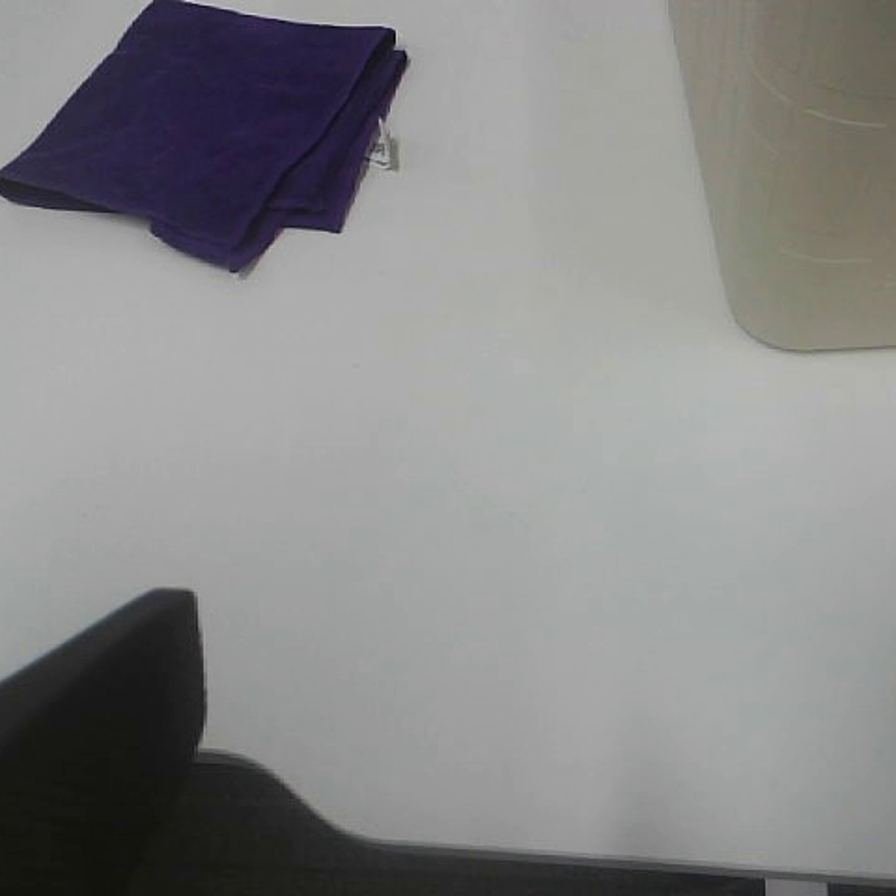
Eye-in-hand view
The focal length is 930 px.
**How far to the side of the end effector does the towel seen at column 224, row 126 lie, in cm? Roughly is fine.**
Left 16 cm.

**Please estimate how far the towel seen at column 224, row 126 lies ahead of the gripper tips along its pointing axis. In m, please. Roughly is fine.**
About 0.40 m.

